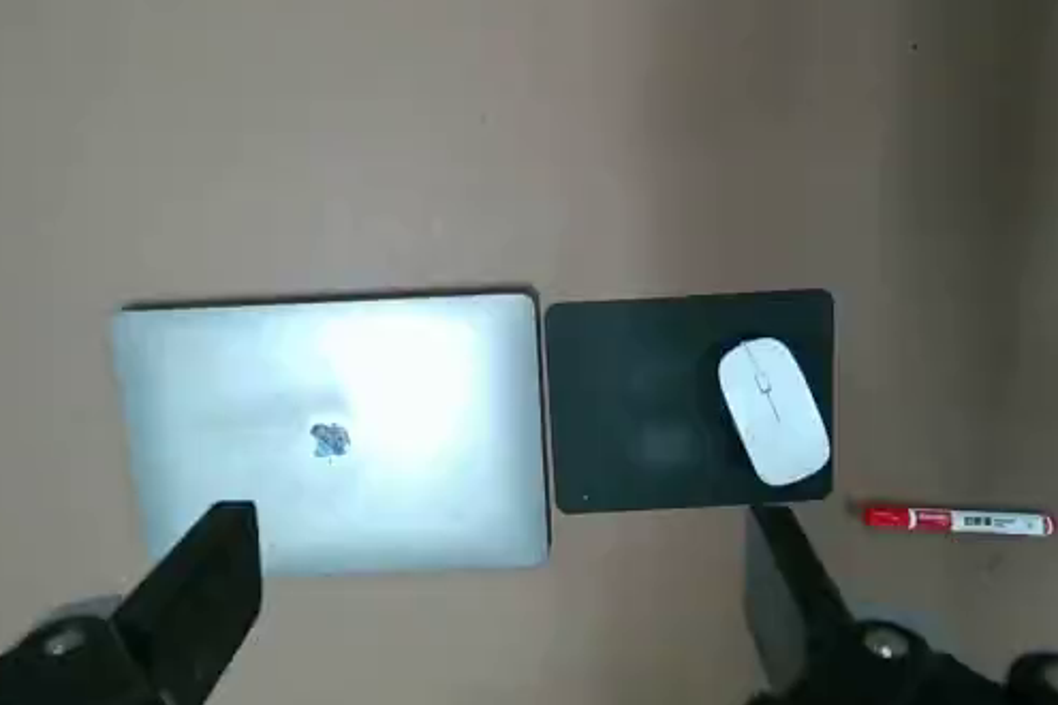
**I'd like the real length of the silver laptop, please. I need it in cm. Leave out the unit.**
30.3

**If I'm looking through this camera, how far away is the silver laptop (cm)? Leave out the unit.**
60.3

